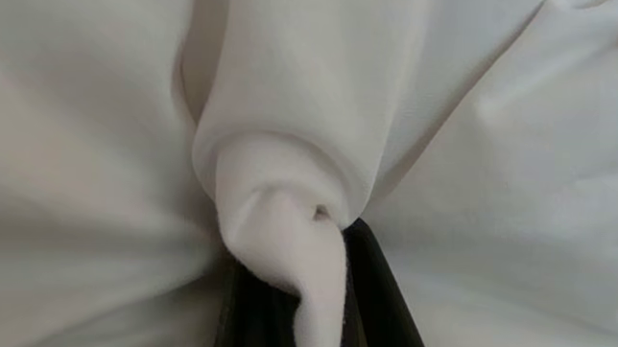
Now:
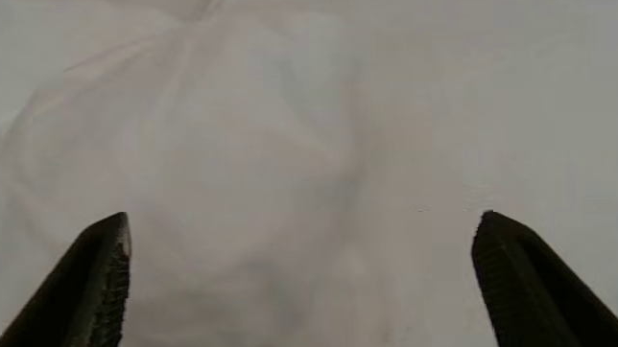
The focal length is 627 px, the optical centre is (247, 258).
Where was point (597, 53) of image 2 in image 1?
out of view
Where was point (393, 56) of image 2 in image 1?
out of view
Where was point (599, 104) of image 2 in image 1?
out of view
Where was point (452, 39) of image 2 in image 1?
out of view
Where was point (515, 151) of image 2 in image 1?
out of view
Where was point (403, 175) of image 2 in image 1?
out of view
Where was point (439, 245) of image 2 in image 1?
out of view
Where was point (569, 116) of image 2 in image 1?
out of view
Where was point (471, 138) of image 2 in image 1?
out of view
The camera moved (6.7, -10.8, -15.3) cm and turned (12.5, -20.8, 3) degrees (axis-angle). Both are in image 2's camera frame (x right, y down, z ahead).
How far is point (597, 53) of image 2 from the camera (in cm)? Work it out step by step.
Same point in image 1: out of view, so can't triangulate
Estimated depth ≈ 29.9 cm
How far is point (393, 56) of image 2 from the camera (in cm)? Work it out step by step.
Same point in image 1: out of view, so can't triangulate
Estimated depth ≈ 32.1 cm
